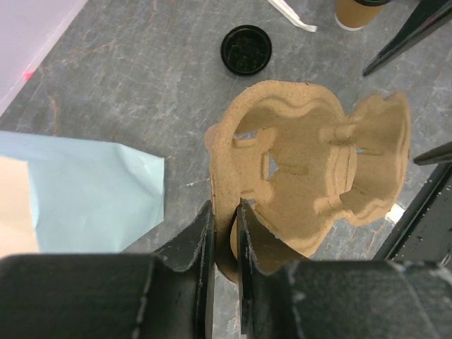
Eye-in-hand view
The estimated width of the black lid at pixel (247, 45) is 8.7 centimeters.
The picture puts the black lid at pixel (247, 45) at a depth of 49.2 centimeters.
